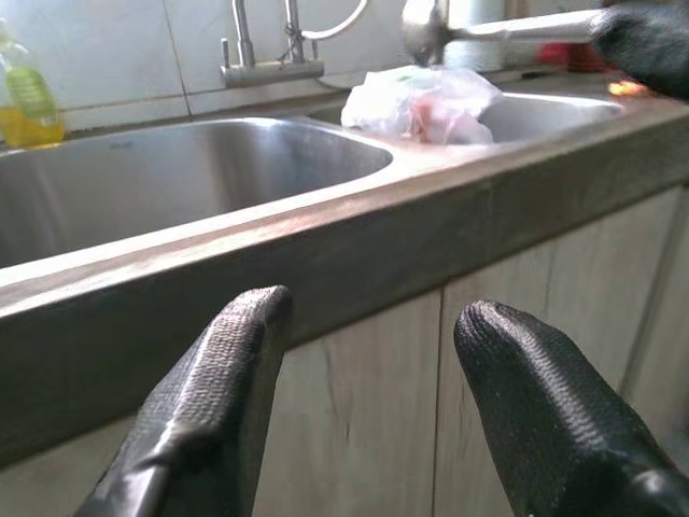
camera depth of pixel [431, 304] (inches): 14.0
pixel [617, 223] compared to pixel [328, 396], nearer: pixel [328, 396]
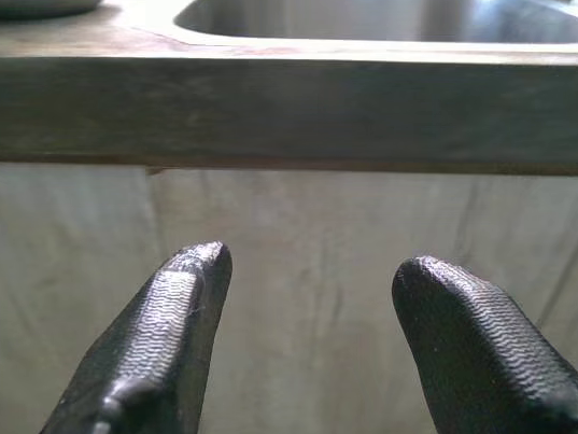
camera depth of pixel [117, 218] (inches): 15.6
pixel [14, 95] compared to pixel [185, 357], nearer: pixel [185, 357]
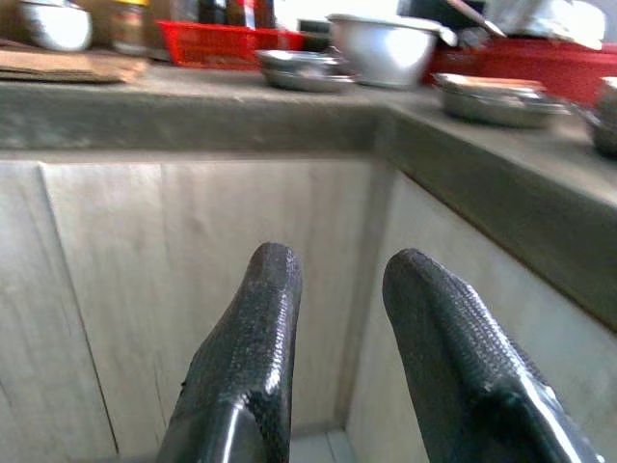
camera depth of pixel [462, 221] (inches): 18.3
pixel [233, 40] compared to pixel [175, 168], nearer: pixel [175, 168]
